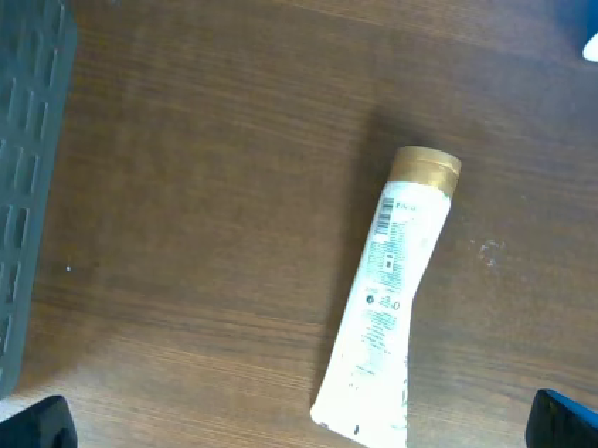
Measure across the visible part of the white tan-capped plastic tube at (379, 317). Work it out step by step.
Physical span ≈ 21.0 cm
Endpoints: (357, 441), (411, 148)
Apparent span = √((411 − 357)² + (441 − 148)²) = 298 px
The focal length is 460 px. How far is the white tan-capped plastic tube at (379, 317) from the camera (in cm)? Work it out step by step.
Distance from the camera = focal length × physical span / apparent span = 460 × 21.0 / 298 = 32.4 cm
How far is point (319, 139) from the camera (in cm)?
35.7
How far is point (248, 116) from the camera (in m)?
0.356
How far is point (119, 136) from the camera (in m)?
0.354
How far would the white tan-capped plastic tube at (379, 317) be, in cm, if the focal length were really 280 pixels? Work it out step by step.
Distance from the camera = focal length × physical span / apparent span = 280 × 21.0 / 298 = 19.7 cm
